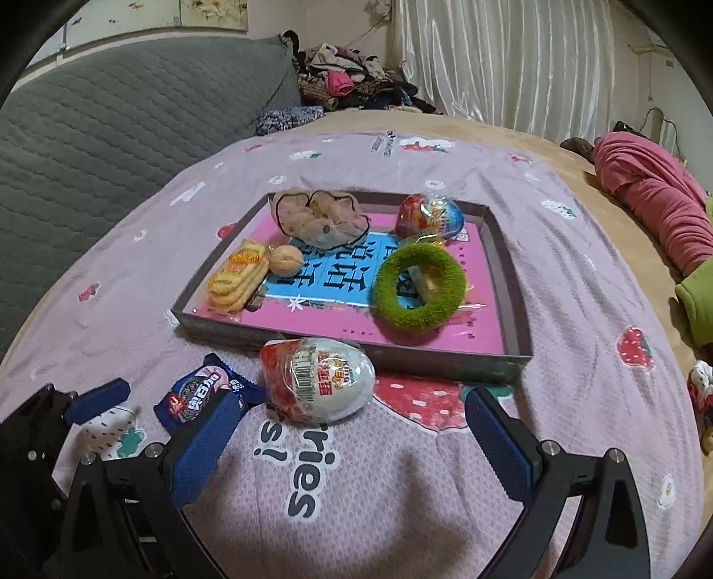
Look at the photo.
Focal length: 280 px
Guess how far the spot at [192, 340] is from the lens. (in m) A rough figure will do. Just the number.
0.23
I'm trying to tell which is farther from the camera, the spot at [329, 216] or the spot at [407, 141].
spot at [407, 141]
Estimate the camera's range to the spot at [303, 531]. (in m) A rough figure will do. Just the number.
0.12
Is the spot at [349, 502] in front of the spot at [328, 225], as seen from the camera? Write 1 for yes and 0 for no.
1
What's the camera depth reading for the spot at [154, 316]? (in m) A rough figure will do. Just the number.
0.25
what's the real distance the spot at [303, 531] to the spot at [192, 340]
(in m) A rough figure will do. Just the number.
0.19
